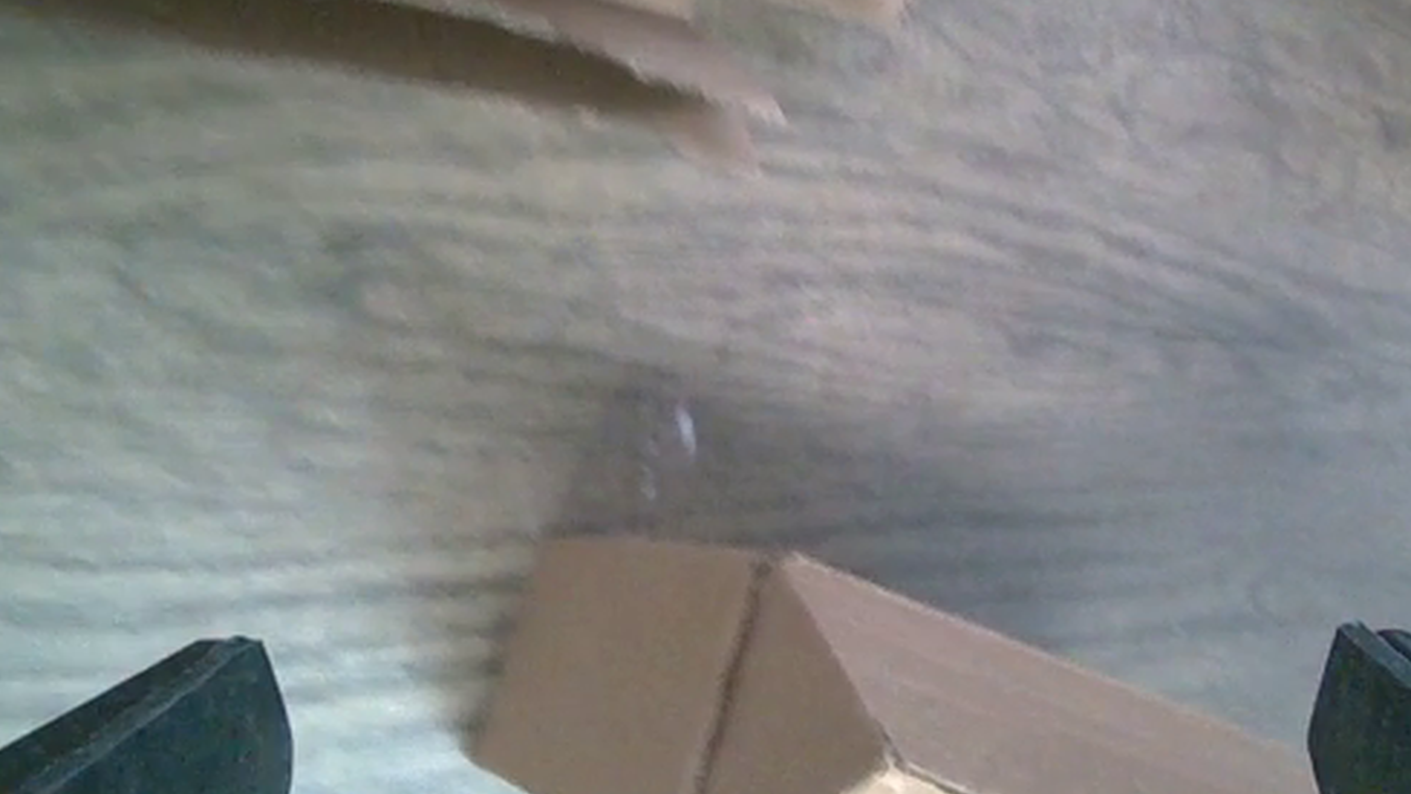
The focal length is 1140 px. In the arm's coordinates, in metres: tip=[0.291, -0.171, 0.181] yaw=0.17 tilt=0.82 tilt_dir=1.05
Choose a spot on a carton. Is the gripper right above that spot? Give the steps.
Carton: pixel (792, 731)
Spot straight below the gripper: (331, 569)
Error right in the image ≈ 0.043 m
Error up in the image ≈ -0.020 m
Image right, in the arm's axes = (cos(yaw), sin(yaw)) = (cos(0.17), sin(0.17)) = (0.986, 0.169)
Image up, in the arm's axes = (-sin(yaw), cos(yaw)) = (-0.169, 0.986)
Move = error right · image right + error up · image up = 0.043 · (0.986, 0.169) + (-0.020) · (-0.169, 0.986) = (0.046, -0.012) m
New position = tip + move = (0.291, -0.171) + (0.046, -0.012) = (0.337, -0.183) m
Length of the move = √(0.046² + (-0.012)²) = 0.048 m
Lined up (within 0.02 m)? 0.048 ≥ 0.02, so no
